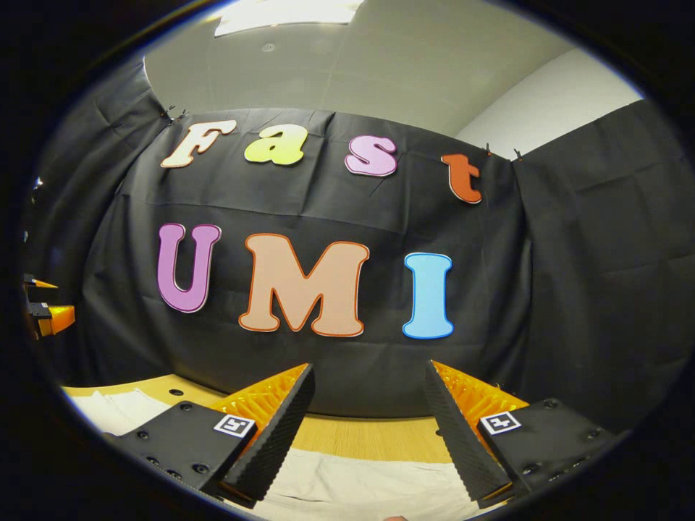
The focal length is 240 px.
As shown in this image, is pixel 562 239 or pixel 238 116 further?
pixel 238 116

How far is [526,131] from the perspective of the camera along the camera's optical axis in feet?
3.510

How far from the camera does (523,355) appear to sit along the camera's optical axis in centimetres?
66.6

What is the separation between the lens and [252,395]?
0.101 meters

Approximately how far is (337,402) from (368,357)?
0.684ft

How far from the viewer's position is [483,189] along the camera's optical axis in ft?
3.052

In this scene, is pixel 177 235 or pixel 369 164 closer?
pixel 177 235

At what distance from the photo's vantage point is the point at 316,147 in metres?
0.824

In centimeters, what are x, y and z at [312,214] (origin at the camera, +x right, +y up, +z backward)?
(-11.4, 16.6, -72.3)

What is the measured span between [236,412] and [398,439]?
66.0 centimetres

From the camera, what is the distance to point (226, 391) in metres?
0.599

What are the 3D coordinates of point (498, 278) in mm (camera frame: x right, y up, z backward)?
(580, -75, -758)

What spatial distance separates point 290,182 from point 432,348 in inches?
30.89

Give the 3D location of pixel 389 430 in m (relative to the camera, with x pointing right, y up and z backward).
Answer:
(0.112, -0.596, -0.522)

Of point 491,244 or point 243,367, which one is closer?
point 243,367

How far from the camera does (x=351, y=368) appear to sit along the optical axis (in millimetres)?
621

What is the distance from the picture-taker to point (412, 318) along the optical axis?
26.27 inches

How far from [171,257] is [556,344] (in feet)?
4.645

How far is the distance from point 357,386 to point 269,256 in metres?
0.517

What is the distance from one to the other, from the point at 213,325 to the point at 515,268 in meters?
1.169

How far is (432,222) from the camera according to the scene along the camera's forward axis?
79.5cm
